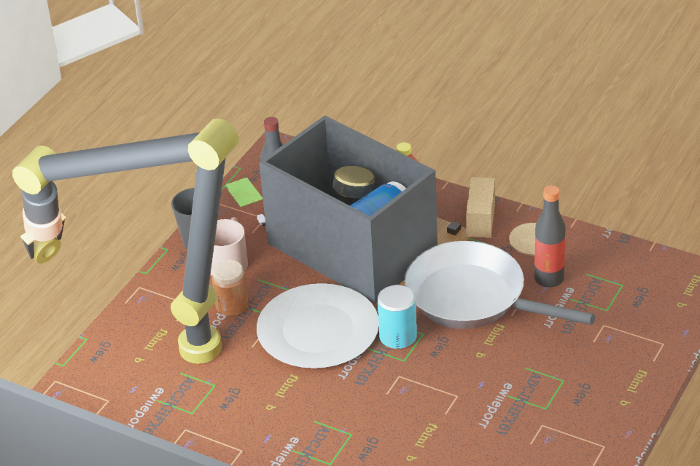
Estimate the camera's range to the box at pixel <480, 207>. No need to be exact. 389 centimeters
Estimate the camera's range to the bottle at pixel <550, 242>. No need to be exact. 371 centimeters
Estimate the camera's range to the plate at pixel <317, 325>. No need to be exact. 373 centimeters
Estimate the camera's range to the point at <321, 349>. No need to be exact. 368 centimeters
